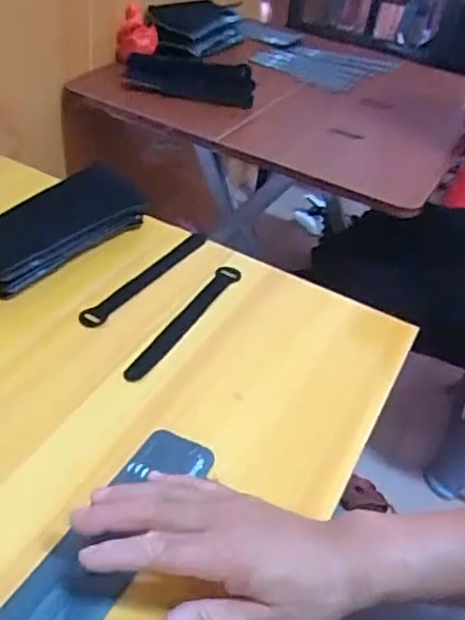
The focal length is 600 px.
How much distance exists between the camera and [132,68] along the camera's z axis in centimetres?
89.7

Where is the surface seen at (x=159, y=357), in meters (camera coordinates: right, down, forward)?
(-0.066, 0.043, 0.535)

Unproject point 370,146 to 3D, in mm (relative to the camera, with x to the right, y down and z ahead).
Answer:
(208, -249, 928)

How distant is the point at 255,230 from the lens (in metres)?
1.615

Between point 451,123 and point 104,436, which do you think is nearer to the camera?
point 104,436

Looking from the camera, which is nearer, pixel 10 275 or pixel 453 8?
pixel 10 275

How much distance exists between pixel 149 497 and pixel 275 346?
24.8cm

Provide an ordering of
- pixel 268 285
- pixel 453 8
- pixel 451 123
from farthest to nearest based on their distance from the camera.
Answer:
1. pixel 453 8
2. pixel 451 123
3. pixel 268 285

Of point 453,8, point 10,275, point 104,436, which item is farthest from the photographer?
point 453,8

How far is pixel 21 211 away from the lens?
23.54 inches

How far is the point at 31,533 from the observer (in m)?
0.395

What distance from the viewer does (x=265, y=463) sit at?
46.8 centimetres

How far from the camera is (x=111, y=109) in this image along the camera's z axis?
907 mm

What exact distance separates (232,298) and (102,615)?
0.331 metres

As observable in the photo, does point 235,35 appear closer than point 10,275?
No

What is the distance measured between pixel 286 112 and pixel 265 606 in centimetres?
77.7

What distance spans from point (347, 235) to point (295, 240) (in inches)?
19.87

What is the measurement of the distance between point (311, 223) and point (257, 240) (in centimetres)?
16.7

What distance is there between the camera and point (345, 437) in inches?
19.33

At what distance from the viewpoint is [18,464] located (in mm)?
434

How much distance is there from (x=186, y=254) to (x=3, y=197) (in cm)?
24.8

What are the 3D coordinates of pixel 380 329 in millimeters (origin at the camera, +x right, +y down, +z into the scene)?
(148, 20, 614)

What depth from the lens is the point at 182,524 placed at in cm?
34.6
